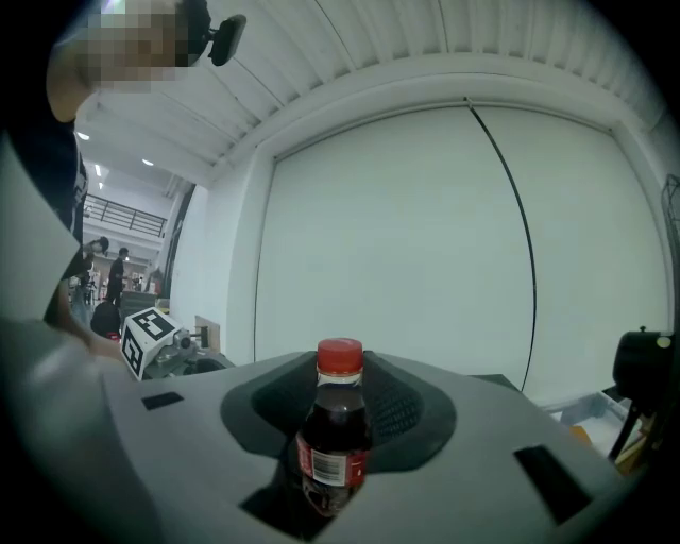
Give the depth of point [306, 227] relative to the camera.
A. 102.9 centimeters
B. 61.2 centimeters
A.
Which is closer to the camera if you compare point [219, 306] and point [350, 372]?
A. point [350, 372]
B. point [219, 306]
A.
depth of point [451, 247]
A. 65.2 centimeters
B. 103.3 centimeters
A.
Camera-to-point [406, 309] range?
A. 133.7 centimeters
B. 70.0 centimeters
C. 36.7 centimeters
B.
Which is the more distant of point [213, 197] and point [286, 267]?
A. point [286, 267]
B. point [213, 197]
B.
